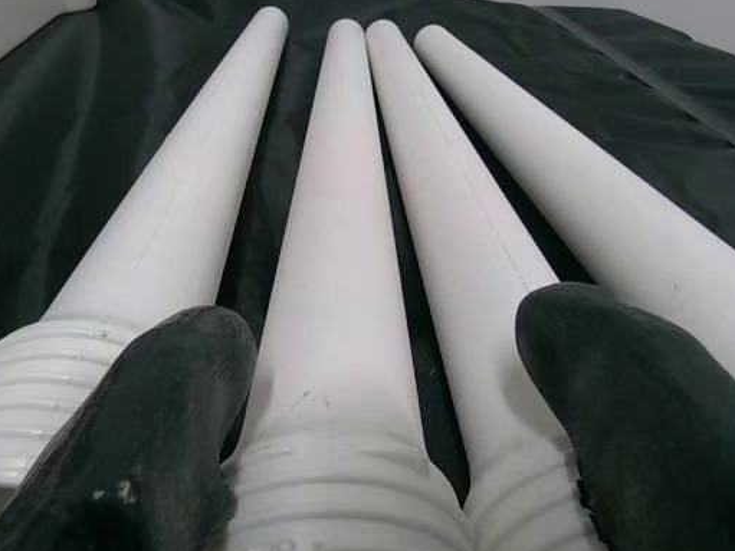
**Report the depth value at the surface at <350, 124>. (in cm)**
23.2 centimetres.

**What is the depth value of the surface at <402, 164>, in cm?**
22.6 centimetres.

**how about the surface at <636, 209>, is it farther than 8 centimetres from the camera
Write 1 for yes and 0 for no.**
1

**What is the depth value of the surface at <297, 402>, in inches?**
4.4 inches.

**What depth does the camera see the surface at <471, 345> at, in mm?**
137 millimetres.

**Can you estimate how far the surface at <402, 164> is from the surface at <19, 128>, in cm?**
18.3 centimetres.

